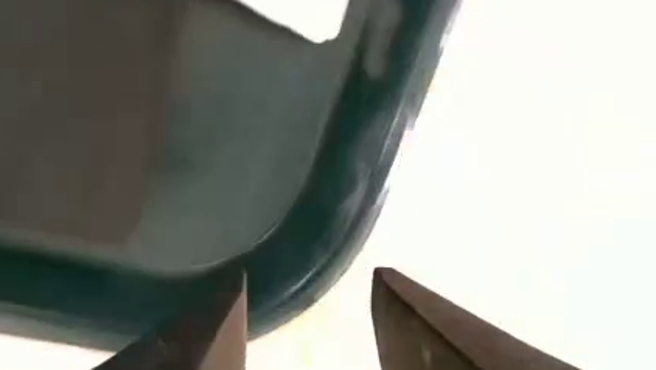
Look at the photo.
1. Am I right that pixel (27, 367) is closer to the camera than pixel (580, 62), or not?
yep
2. Give the 3D distance separating pixel (533, 233) and pixel (417, 8).
around 11.9 centimetres
3. Pixel (417, 8) or pixel (577, 190): which one is nearer the camera?
pixel (417, 8)
